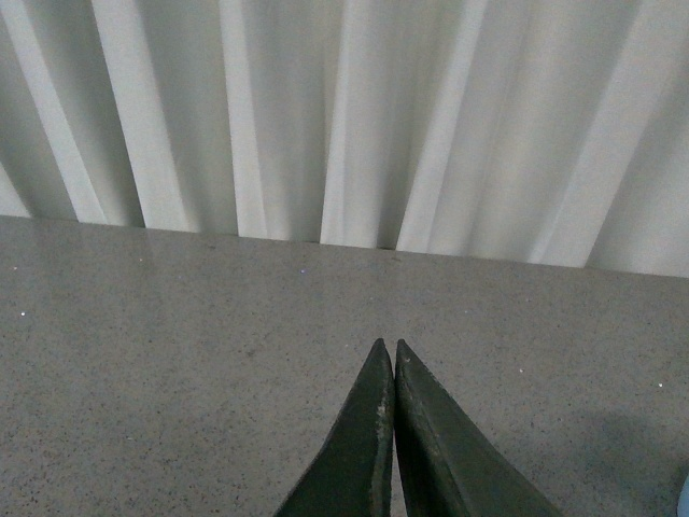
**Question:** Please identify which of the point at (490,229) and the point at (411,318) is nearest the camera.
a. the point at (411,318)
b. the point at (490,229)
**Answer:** a.

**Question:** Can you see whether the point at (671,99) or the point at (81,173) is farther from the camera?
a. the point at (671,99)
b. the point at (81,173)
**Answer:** b.

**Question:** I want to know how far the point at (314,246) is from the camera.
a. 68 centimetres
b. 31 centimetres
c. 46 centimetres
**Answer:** a.

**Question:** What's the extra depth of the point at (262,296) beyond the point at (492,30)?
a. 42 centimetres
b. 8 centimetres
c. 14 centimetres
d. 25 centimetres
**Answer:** b.

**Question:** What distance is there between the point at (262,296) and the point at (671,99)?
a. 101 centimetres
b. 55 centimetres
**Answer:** b.

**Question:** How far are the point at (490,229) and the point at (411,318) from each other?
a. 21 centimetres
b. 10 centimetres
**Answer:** a.

